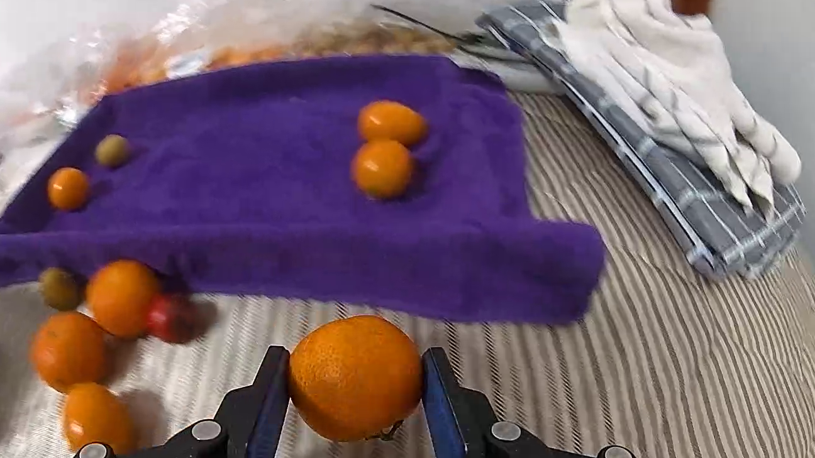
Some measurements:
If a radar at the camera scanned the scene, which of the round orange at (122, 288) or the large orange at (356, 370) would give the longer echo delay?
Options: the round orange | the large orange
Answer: the round orange
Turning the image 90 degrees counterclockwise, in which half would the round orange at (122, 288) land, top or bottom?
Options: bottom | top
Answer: bottom
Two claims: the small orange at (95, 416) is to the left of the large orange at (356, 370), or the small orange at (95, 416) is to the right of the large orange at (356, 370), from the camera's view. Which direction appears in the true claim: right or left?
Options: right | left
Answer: left
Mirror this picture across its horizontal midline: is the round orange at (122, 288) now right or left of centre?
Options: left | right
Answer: left
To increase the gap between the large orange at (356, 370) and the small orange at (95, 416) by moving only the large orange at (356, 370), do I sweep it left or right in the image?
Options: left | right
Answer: right
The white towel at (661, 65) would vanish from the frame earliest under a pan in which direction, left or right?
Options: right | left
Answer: left
